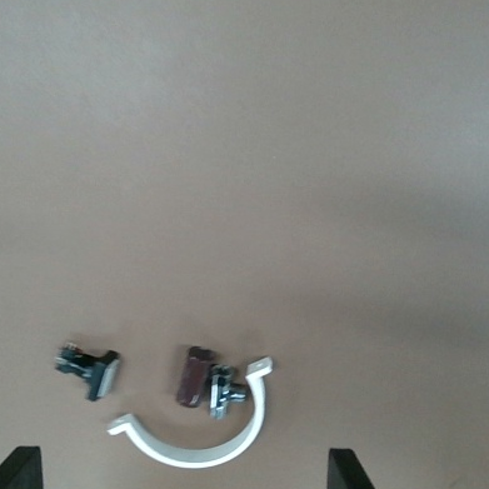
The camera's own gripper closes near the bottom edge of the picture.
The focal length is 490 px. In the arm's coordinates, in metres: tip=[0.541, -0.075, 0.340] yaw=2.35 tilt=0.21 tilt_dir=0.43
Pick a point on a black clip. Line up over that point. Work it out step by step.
Black clip: pixel (88, 369)
Where the gripper would land: (229, 256)
Offset right in the image: about -0.155 m
Offset up in the image: about -0.123 m
Image right, in the arm's axes = (cos(yaw), sin(yaw)) = (cos(2.35), sin(2.35)) = (-0.703, 0.711)
Image up, in the arm's axes = (-sin(yaw), cos(yaw)) = (-0.711, -0.703)
Move = offset right * image right + offset up * image up = -0.155 * (-0.703, 0.711) + (-0.123) * (-0.711, -0.703) = (0.196, -0.024) m
New position = tip + move = (0.541, -0.075) + (0.196, -0.024) = (0.737, -0.099) m
Length of the move = sqrt(0.196^2 + (-0.024)^2) = 0.197 m
Already lined up (within 0.02 m)? 0.197 >= 0.02, so no
